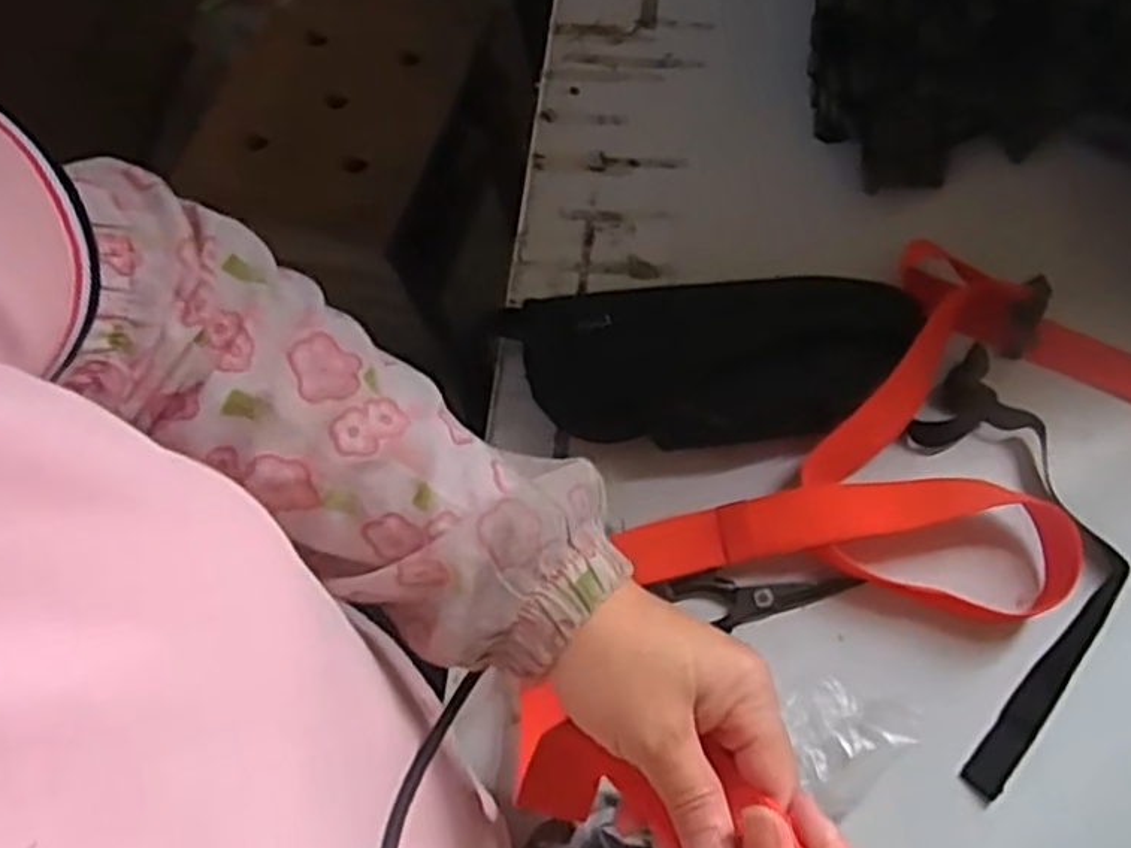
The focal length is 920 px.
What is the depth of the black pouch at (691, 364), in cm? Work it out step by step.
Edges: (521, 358), (922, 326)
Actual size ≈ 27.8 cm
Apparent size = √((922 − 521)² + (358 − 326)²) = 402 px
Distance from the camera = focal length × actual size / apparent size = 920 × 27.8 / 402 = 63.6 cm
